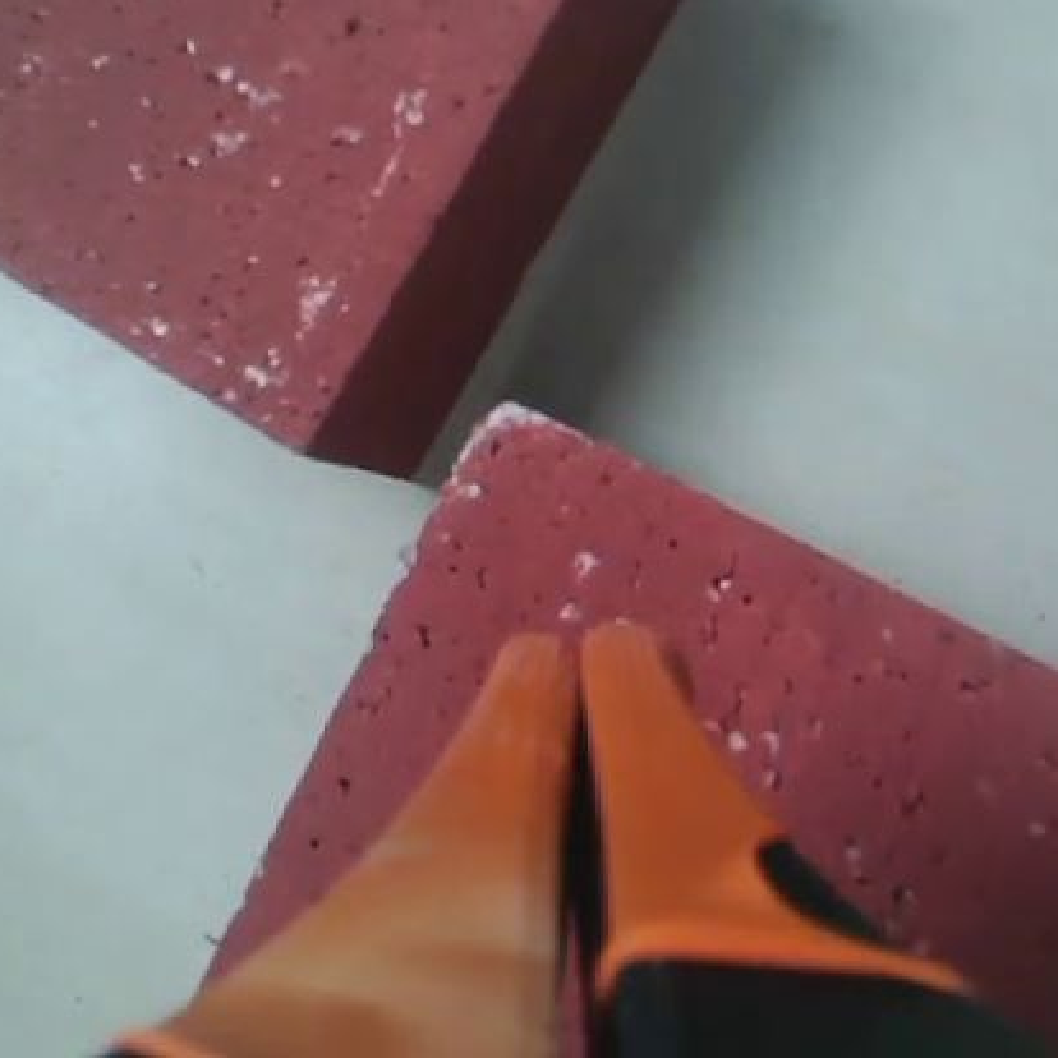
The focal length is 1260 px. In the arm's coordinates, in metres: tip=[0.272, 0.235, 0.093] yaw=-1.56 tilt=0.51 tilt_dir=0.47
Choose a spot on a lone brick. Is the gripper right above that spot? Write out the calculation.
Lone brick: pixel (215, 88)
Where the gripper would land: (678, 657)
Offset right in the picture ≈ -0.073 m
Offset up in the picture ≈ 0.085 m
Picture right, in the arm's axes = (cos(yaw), sin(yaw)) = (cos(-1.56), sin(-1.56)) = (0.011, -1.000)
Picture up, in the arm's axes = (-sin(yaw), cos(yaw)) = (1.000, 0.011)
Move = offset right * picture right + offset up * picture up = -0.073 * (0.011, -1.000) + 0.085 * (1.000, 0.011) = (0.084, 0.074) m
Target = tip + move = (0.272, 0.235) + (0.084, 0.074) = (0.356, 0.309) m
Length of the move = sqrt(0.084^2 + 0.074^2) = 0.112 m
Lined up (within 0.02 m)? 0.112 >= 0.02, so no
